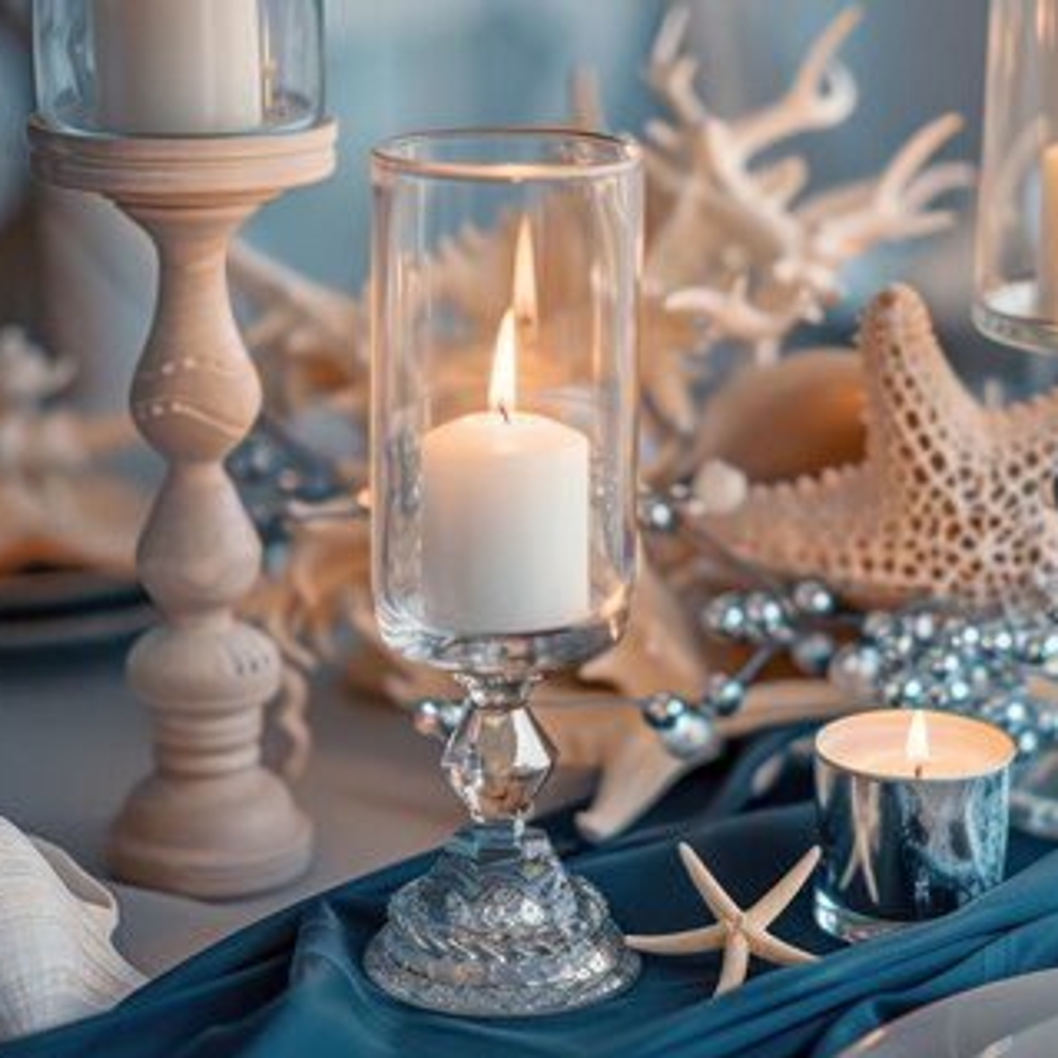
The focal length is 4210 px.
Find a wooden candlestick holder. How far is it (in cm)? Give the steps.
Location: (197, 512)
Edge pixels: (184, 140), (217, 897)
Span in pixels = √((217 - 184)² + (897 - 140)²) = 758 px
Real span ≈ 22.7 cm
Distance = focal length × real span / span in pixels = 4210 × 22.7 / 758 = 126.1 cm
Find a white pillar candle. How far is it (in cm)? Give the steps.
Location: (505, 515)
Edge pixels: (502, 631), (509, 313)
Span in pixels = √((509 - 502)² + (631 - 313)²) = 318 px
Real span ≈ 8.8 cm
Distance = focal length × real span / span in pixels = 4210 × 8.8 / 318 = 116.5 cm
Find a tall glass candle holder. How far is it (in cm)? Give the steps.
Location: (505, 522)
Edge pixels: (499, 1013), (505, 131)
Span in pixels = √((505 - 499)² + (1013 - 131)²) = 882 px
Real span ≈ 24.5 cm
Distance = focal length × real span / span in pixels = 4210 × 24.5 / 882 = 116.9 cm
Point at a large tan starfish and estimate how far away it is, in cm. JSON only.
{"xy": [920, 482], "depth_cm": 133.4}
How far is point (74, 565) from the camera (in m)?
1.464
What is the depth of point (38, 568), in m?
1.474
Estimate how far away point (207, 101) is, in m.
1.211
